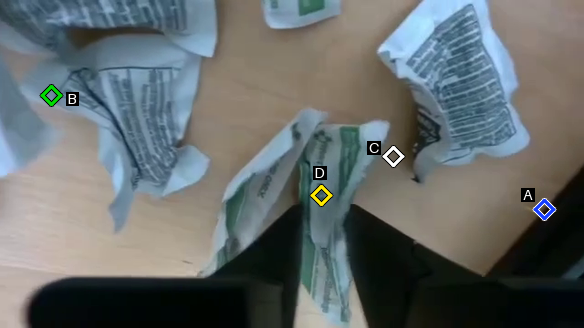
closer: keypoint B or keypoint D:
keypoint B
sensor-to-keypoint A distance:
11 cm
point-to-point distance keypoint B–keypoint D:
8 cm
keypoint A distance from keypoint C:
6 cm
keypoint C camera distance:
9 cm
